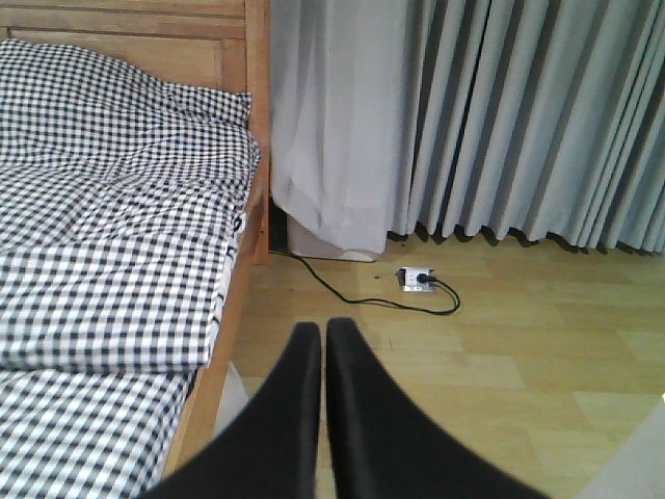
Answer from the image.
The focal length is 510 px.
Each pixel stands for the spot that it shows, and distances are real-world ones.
1. How much is the distance from point (x=244, y=316) to point (x=501, y=381)?
2.5 feet.
2. camera to point (x=89, y=152) distance pls
4.0 feet.
3. How much greater is the camera distance to point (x=258, y=262) than to point (x=241, y=104)?
1.0 feet.
4. Point (x=241, y=104) is how far from point (x=408, y=464)?
4.9 feet.
5. closer to camera: point (x=501, y=381) or point (x=408, y=464)?
Point (x=408, y=464).
